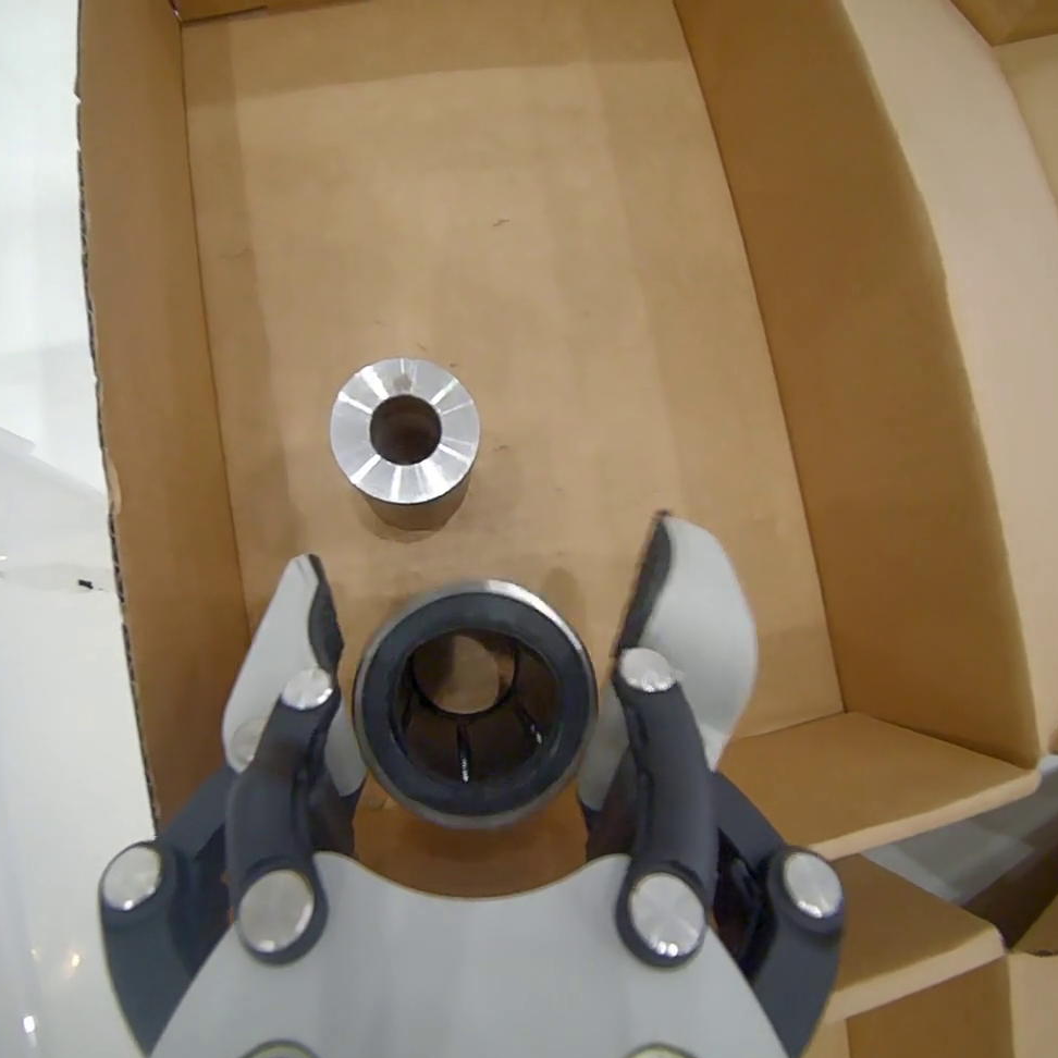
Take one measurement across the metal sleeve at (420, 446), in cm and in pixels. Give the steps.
True span ≈ 3.7 cm
Opposite edges: (331, 417), (473, 464)
Apparent span = √((473 − 331)² + (464 − 417)²) = 150 px
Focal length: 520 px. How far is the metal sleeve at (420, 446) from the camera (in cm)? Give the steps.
Depth = focal length × true span / apparent span = 520 × 3.7 / 150 = 12.8 cm
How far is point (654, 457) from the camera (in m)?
0.183
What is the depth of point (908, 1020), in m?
0.146
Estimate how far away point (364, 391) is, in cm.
13.0
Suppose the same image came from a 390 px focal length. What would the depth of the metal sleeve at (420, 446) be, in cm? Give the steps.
Depth = focal length × true span / apparent span = 390 × 3.7 / 150 = 9.6 cm
